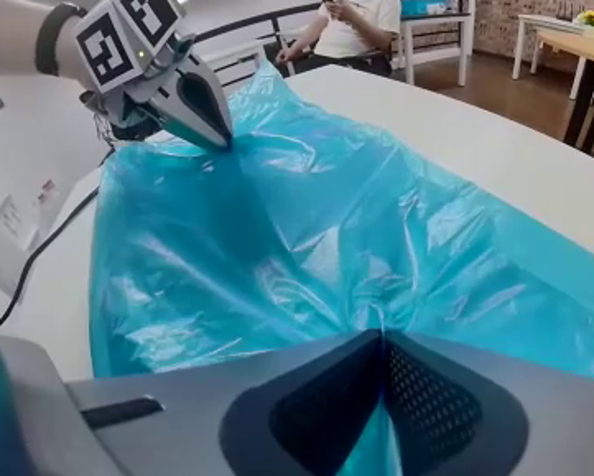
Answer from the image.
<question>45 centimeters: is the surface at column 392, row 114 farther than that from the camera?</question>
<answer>No.</answer>
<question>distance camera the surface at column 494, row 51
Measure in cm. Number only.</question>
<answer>218.7</answer>
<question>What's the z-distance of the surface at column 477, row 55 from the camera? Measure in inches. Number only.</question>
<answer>95.1</answer>
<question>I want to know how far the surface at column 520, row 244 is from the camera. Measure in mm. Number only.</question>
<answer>108</answer>
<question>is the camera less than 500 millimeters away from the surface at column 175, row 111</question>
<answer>Yes.</answer>
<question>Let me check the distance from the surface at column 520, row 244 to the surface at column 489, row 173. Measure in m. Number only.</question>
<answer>0.071</answer>
